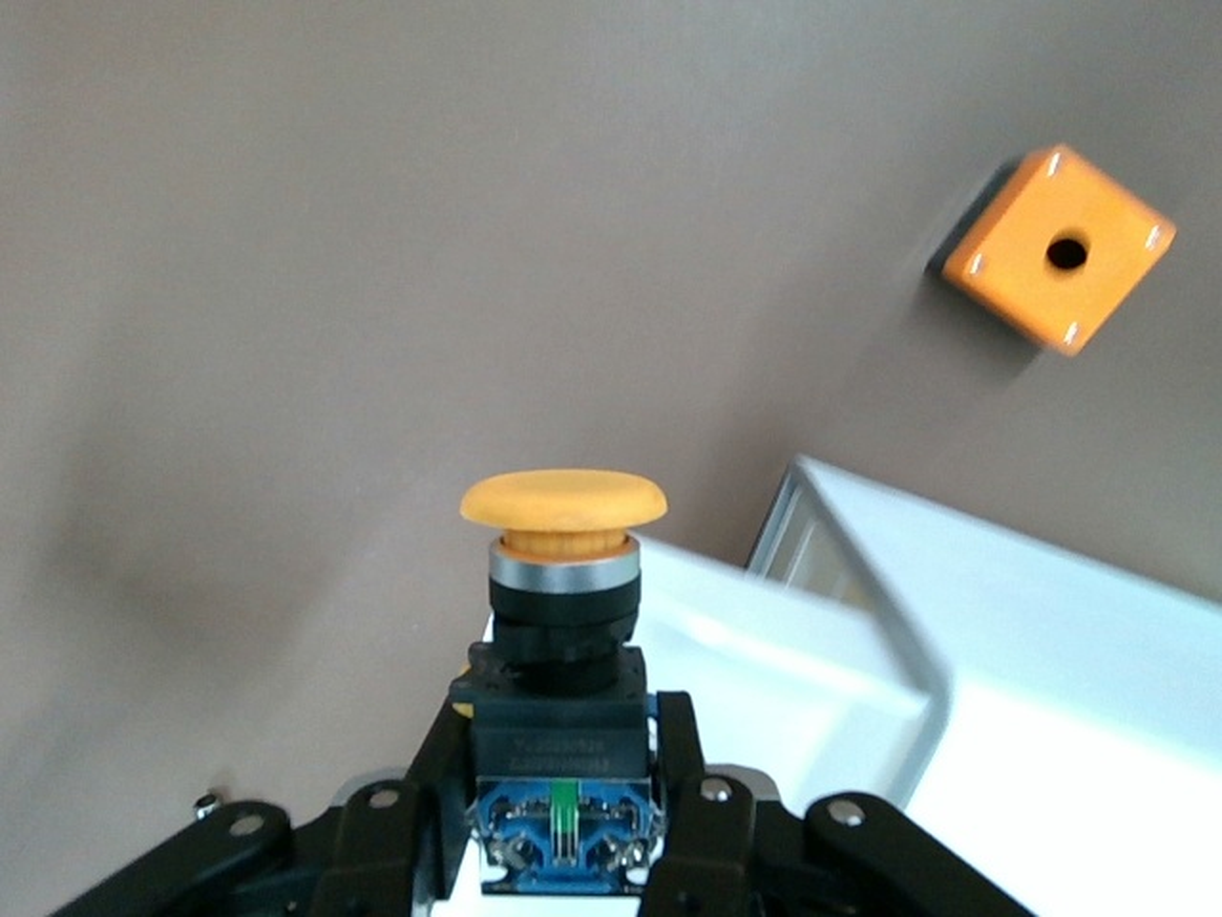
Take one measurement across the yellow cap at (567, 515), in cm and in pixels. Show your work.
Real size ≈ 3.7 cm
Edge pixels: (464, 515), (661, 515)
Size in the image = 661 − 464 = 197 px
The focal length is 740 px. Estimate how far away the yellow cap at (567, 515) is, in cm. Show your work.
Distance = focal length × real size ÷ size in the image = 740 × 3.7 ÷ 197 = 13.9 cm
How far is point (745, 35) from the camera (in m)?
0.41
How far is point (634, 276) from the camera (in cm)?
45.5
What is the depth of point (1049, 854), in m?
0.22
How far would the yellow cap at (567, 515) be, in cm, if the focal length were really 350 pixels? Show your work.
Distance = focal length × real size ÷ size in the image = 350 × 3.7 ÷ 197 = 6.6 cm
